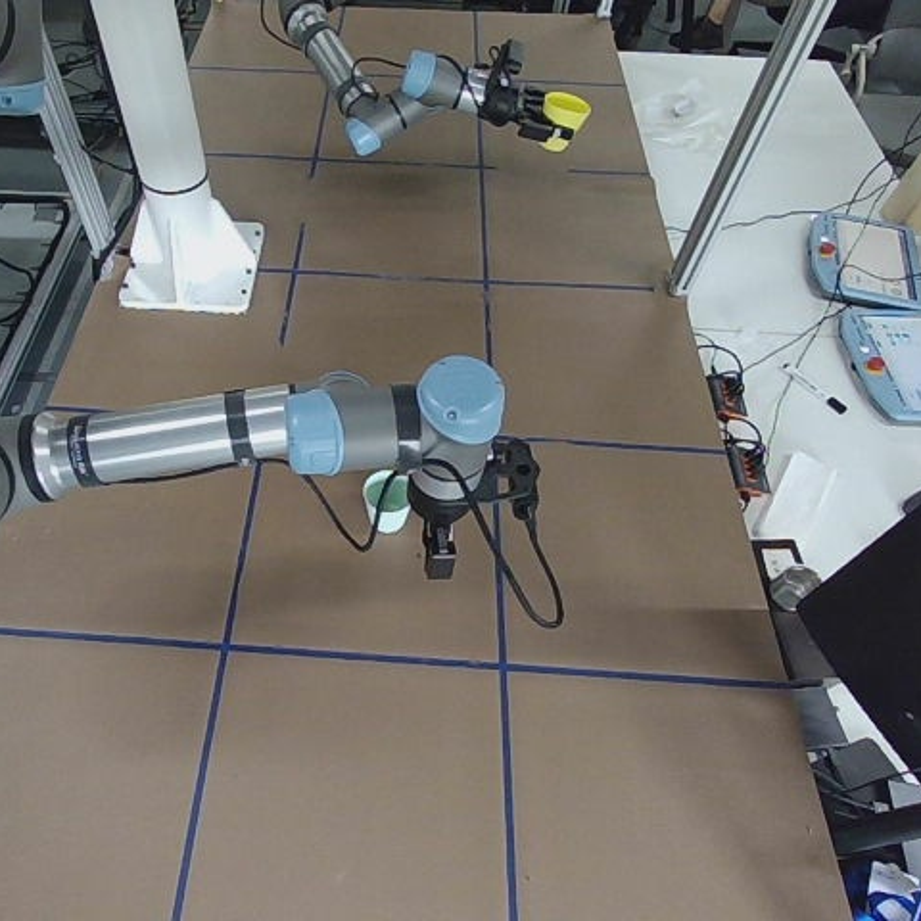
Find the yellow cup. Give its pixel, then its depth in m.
(559, 106), 1.323 m
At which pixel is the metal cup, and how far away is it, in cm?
(793, 582), 109.8 cm
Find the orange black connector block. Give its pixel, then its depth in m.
(745, 446), 1.294 m
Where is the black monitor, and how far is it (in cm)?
(898, 616), 82.3 cm
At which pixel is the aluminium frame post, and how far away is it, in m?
(799, 31), 1.016 m
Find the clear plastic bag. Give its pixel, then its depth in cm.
(676, 114), 196.0 cm
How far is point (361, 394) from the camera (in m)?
0.635
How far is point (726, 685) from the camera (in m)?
0.990
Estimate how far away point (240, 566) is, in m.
1.095
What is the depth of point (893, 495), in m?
1.290
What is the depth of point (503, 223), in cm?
157.4
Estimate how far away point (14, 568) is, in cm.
109.2
